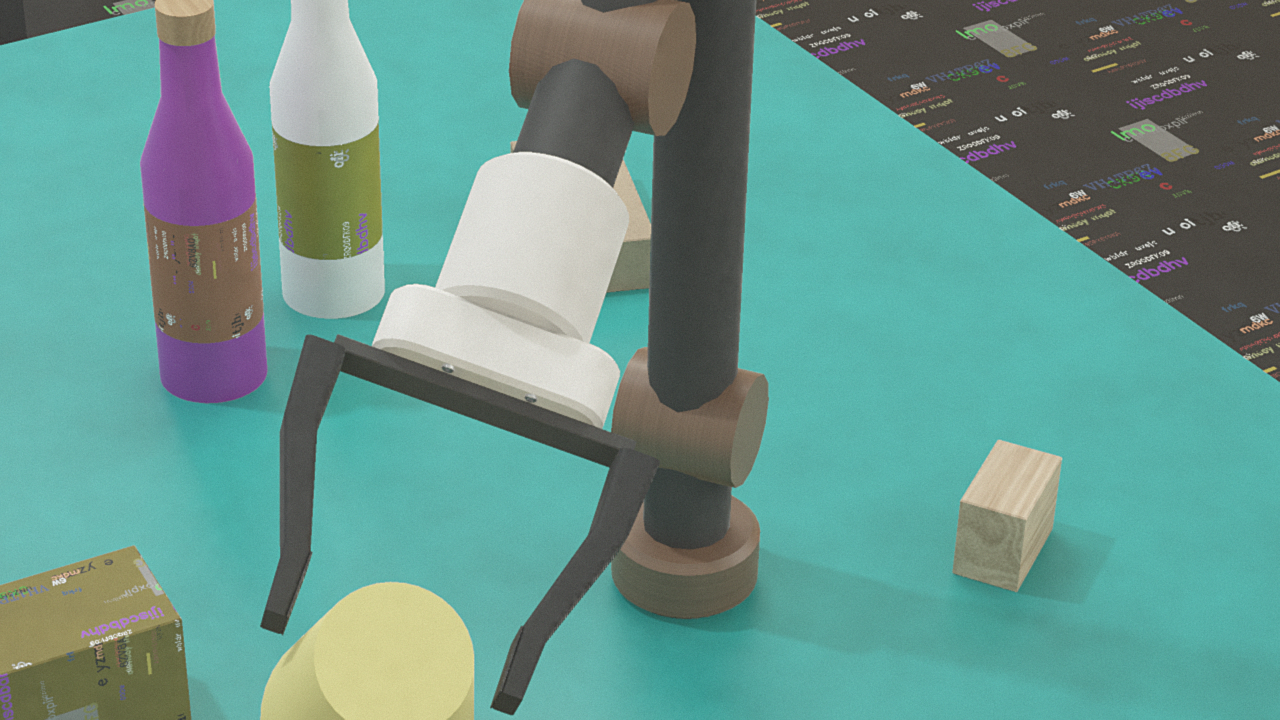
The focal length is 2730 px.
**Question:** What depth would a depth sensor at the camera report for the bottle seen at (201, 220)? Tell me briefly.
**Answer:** That's 1.45 m.

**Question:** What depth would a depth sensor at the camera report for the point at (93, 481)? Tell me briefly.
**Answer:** That's 1.45 m.

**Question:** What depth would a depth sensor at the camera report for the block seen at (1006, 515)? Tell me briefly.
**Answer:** That's 1.37 m.

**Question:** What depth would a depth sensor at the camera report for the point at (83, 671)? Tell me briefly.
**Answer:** That's 1.23 m.

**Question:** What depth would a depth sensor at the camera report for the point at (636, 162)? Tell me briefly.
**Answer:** That's 1.74 m.

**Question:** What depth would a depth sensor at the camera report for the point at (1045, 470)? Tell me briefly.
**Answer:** That's 1.40 m.

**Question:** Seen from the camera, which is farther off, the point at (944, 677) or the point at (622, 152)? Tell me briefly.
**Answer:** Farther: the point at (944, 677)

